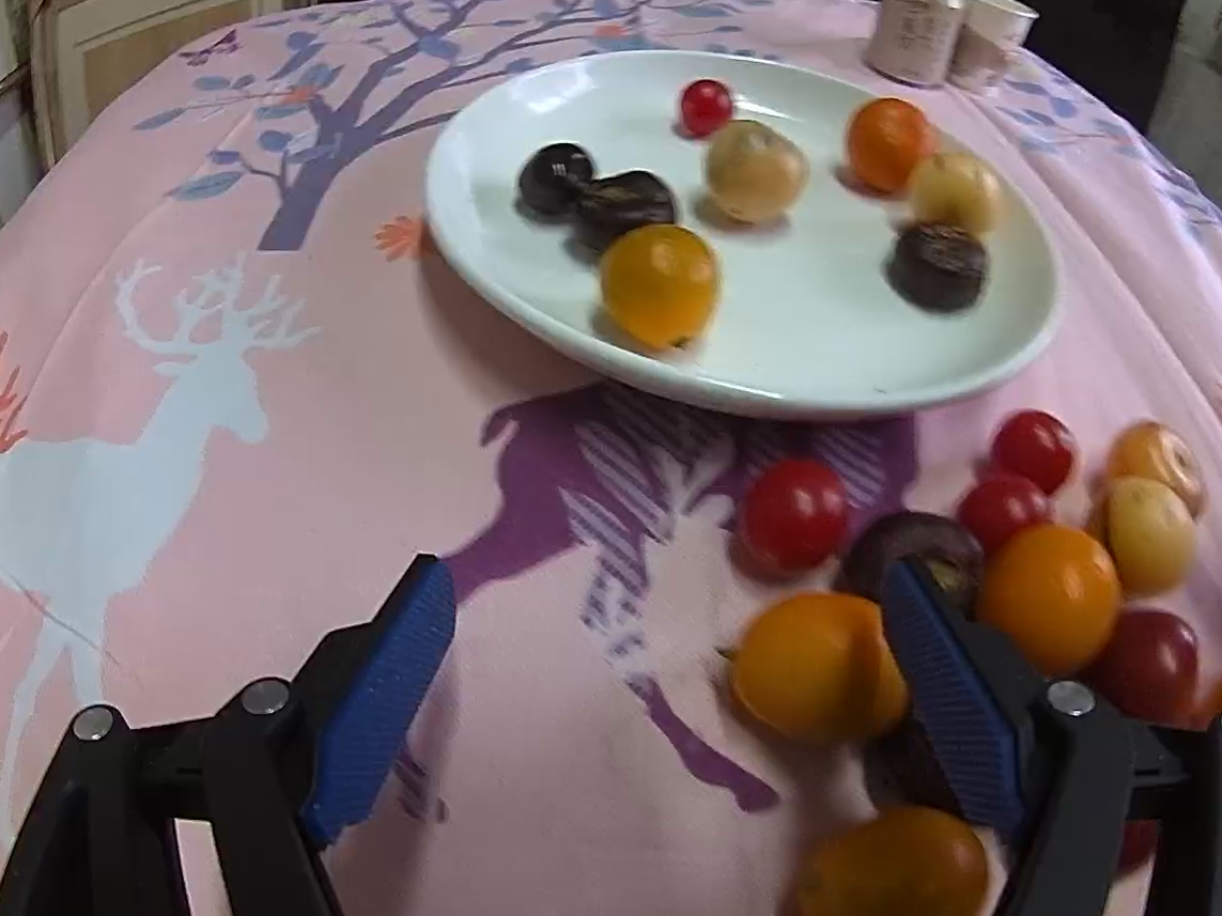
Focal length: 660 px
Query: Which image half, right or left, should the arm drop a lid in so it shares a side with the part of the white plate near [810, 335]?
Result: right
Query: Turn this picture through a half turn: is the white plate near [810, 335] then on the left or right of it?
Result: left
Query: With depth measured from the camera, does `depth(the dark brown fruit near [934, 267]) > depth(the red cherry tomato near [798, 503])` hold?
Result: yes
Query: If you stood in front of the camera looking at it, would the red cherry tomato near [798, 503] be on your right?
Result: no
